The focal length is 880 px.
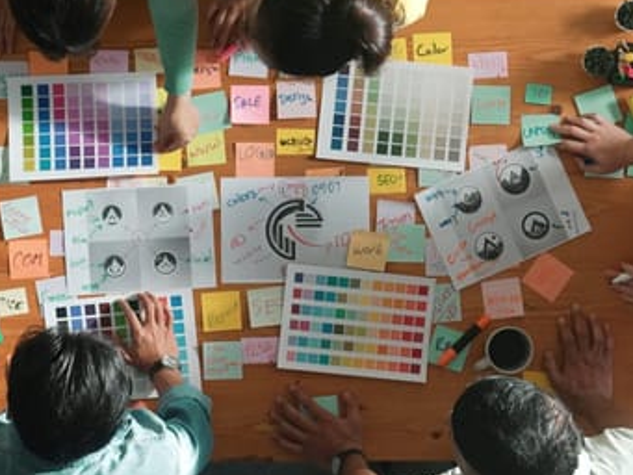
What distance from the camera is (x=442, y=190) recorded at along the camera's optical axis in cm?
170

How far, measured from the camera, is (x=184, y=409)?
1.54 metres

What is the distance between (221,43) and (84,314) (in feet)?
1.89

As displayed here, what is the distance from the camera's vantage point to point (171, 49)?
1596mm

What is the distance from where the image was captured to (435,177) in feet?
5.57

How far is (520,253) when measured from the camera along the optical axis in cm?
170

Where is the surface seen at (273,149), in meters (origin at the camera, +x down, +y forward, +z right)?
(-0.17, 1.68, -0.08)

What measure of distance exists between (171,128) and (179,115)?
0.03 m

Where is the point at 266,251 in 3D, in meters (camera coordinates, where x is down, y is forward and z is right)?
(0.03, 1.67, -0.10)

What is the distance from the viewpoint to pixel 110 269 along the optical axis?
1.64 meters

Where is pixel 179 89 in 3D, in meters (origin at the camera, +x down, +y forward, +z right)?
(-0.27, 1.62, -0.25)

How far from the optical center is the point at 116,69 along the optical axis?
5.50ft

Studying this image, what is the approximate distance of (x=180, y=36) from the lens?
5.21 ft

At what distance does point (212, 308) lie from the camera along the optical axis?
165 centimetres

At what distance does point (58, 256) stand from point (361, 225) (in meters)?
0.57

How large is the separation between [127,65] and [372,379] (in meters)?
0.76

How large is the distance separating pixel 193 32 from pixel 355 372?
0.69 meters

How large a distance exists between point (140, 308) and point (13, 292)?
24 cm
